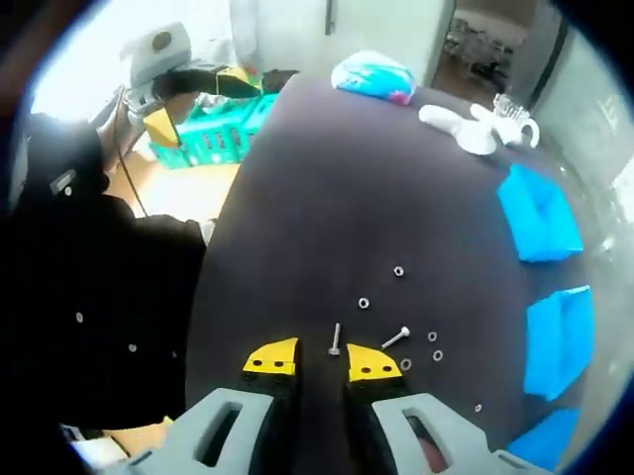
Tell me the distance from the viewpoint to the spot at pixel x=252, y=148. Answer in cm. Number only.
23.4
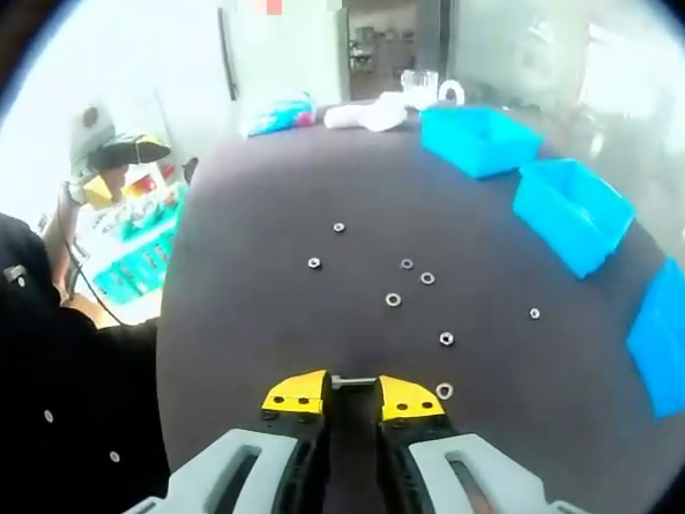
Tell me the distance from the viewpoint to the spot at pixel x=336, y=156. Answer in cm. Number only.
30.2
